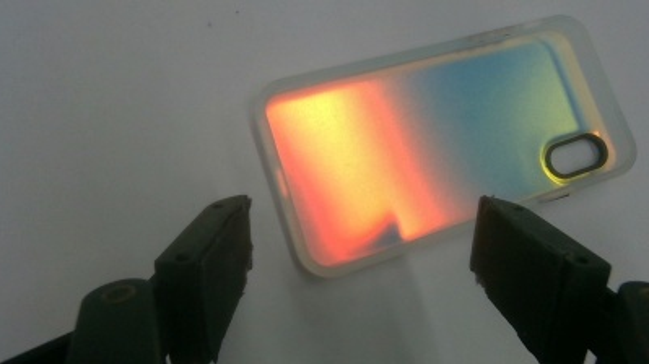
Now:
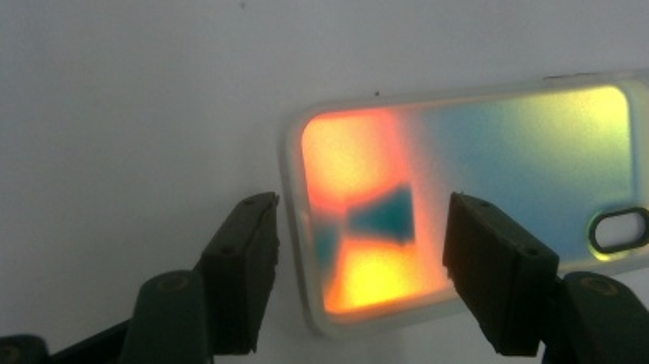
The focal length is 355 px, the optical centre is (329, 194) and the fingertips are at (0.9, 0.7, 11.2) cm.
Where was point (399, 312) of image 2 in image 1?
[396, 246]
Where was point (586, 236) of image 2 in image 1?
[543, 166]
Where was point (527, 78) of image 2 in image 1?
[456, 37]
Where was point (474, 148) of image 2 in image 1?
[422, 105]
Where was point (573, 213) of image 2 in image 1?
[524, 148]
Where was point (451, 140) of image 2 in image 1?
[401, 101]
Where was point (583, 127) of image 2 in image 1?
[515, 76]
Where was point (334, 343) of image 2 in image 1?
[328, 282]
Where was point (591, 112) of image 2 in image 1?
[519, 64]
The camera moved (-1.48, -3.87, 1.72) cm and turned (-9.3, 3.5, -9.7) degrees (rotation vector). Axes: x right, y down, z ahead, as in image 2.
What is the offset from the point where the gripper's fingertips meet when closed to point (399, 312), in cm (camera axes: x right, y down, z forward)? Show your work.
Match in image 1: (396, 246)
Lens distortion: small
Corrected for the turn = (396, 246) rotated by (9.3, -3.5, 9.7) degrees = (368, 197)
Shift in y = 197 - 312 = -115 px
Pixels from centre = 197 - 194 = 3 px
Depth = (focal length * move down - pixels from centre * move ahead) / shift = (355 * (-3.87) - 3 * 1.72) / (-115) = (-1373.85 - 5.16) / (-115) = -1379.01 / (-115) = 12.0 cm
Right of the camera = (x - centre x) * depth / focal length = (399 - 329) * 12.0 / 355 = 2.4 cm
Down from the camera = (y - centre y) * depth / focal length = (312 - 194) * 12.0 / 355 = 4.0 cm
From the fingertips = (right, down, depth) - fingertips = (2.4, 4.0, 12.0) - (0.9, 0.7, 11.2) = (1.5, 3.3, 0.8) cm
Between the fingers? no
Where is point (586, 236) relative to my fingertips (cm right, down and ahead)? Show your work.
Match in image 1: (543, 166)
Lens distortion: small
Corrected for the turn = (543, 166) rotated by (9.3, -3.5, 9.7) degrees = (524, 144)
Shift in y = 144 - 236 = -92 px
Pixels from centre = 144 - 194 = -50 px
Depth = (focal length * move down - pixels from centre * move ahead) / shift = (355 * (-3.87) - (-50) * 1.72) / (-92) = (-1373.85 - (-86)) / (-92) = -1287.85 / (-92) = 14.0 cm
Right of the camera = (x - centre x) * depth / focal length = (586 - 329) * 14.0 / 355 = 10.1 cm
Down from the camera = (y - centre y) * depth / focal length = (236 - 194) * 14.0 / 355 = 1.7 cm
From the fingertips = (right, down, depth) - fingertips = (10.1, 1.7, 14.0) - (0.9, 0.7, 11.2) = (9.2, 1.0, 2.8) cm
Between the fingers? no
